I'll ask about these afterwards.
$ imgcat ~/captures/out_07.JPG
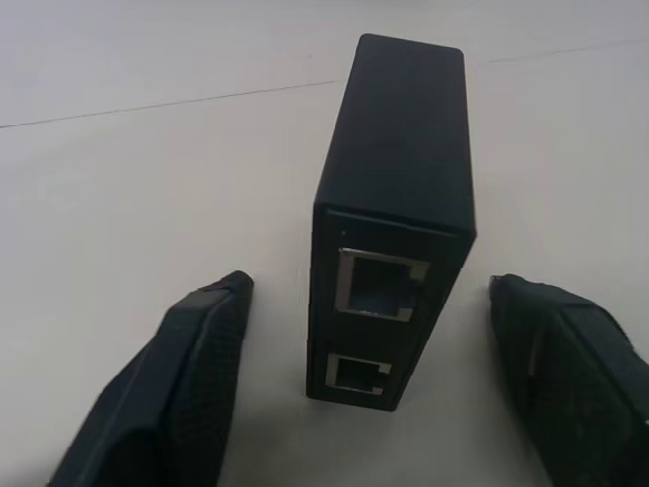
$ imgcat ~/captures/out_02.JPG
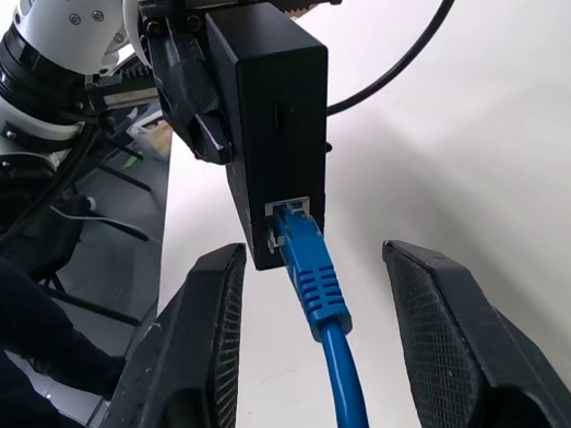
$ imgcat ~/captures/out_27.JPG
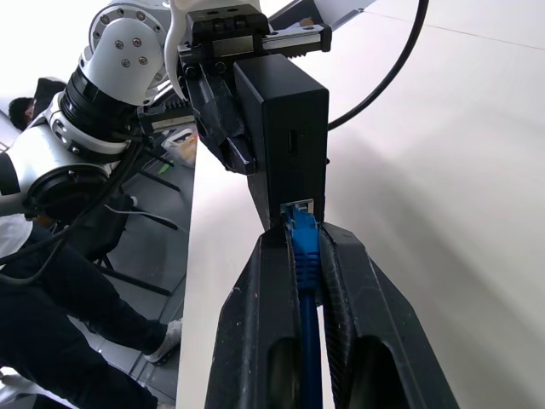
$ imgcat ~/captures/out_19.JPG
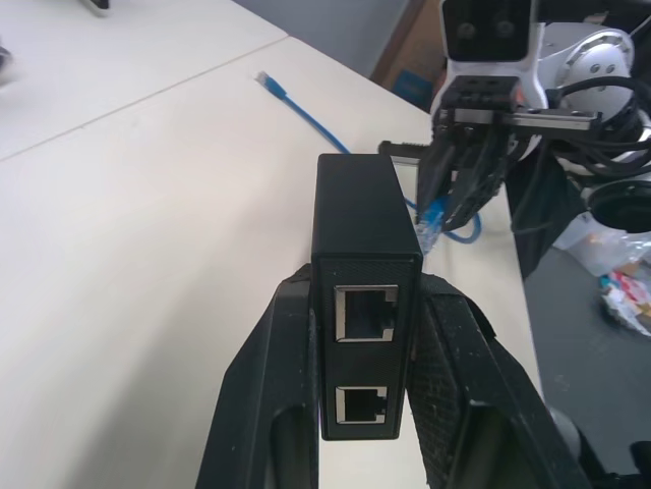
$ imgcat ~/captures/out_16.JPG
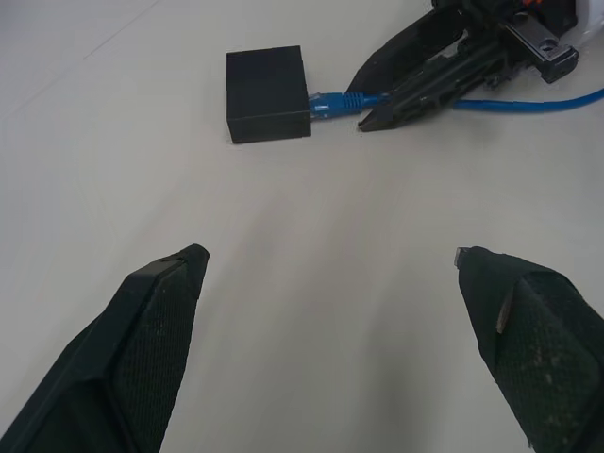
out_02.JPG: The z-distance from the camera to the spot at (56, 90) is twenty-two centimetres.
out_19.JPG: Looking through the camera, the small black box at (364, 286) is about eight centimetres away.
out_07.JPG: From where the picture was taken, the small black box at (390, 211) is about six centimetres away.
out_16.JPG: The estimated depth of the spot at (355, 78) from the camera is twenty-one centimetres.
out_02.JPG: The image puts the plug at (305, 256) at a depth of eleven centimetres.
